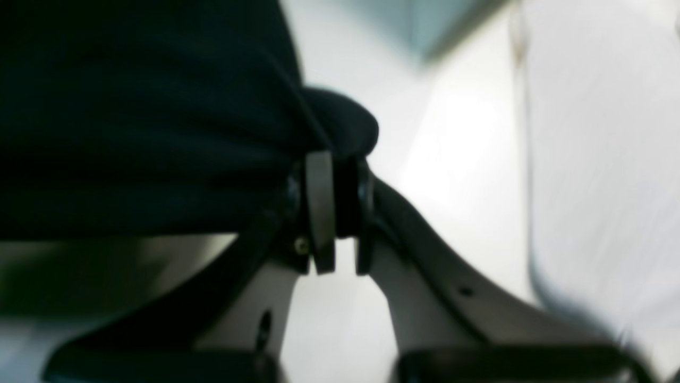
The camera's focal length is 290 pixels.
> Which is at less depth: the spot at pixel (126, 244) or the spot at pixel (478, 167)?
That's the spot at pixel (126, 244).
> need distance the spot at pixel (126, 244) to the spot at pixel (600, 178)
That's roughly 43 cm.
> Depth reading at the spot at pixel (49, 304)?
Estimated at 17 cm.
